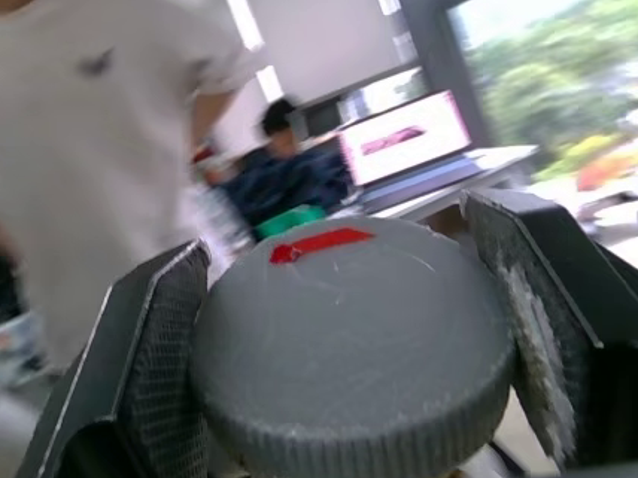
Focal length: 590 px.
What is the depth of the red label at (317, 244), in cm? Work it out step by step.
True size ≈ 1.7 cm
Edge pixels: (271, 257), (364, 231)
Size in pixels = √((364 - 271)² + (257 - 231)²) = 97 px
Depth = focal length × true size / size in pixels = 590 × 1.7 / 97 = 10.3 cm
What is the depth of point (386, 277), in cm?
9.0
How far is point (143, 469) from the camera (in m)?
0.066
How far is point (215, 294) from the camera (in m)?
0.096
